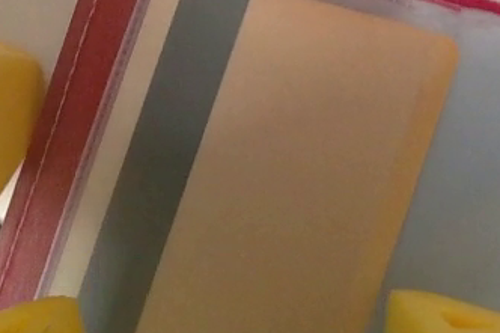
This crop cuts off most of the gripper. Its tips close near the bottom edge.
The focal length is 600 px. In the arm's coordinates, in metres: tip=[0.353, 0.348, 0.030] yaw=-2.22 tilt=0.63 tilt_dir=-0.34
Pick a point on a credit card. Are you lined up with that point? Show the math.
Credit card: pixel (294, 220)
Going straight down, the gripper lands at: (239, 317)
Error right in the picture: about 0.010 m
Error up in the picture: about 0.015 m
Picture right, in the arm's axes = (cos(yaw), sin(yaw)) = (cos(-2.22), sin(-2.22)) = (-0.605, -0.797)
Picture up, in the arm's axes = (-sin(yaw), cos(yaw)) = (0.797, -0.605)
Move = error right * picture right + error up * picture up = 0.010 * (-0.605, -0.797) + 0.015 * (0.797, -0.605) = (0.006, -0.017) m
Goal = tip + move = (0.353, 0.348) + (0.006, -0.017) = (0.359, 0.331) m
Length of the move = sqrt(0.006^2 + (-0.017)^2) = 0.018 m
Lined up (within 0.02 m)? 0.018 < 0.02, so yes
